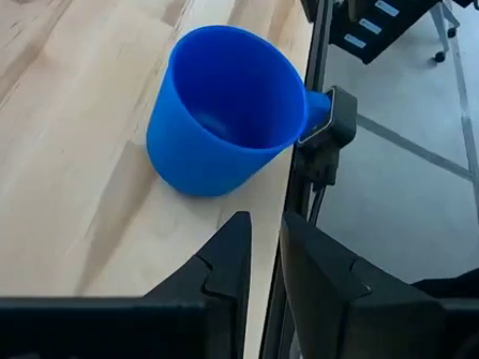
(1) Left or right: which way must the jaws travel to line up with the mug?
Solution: Left
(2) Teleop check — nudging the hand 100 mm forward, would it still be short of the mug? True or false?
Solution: True
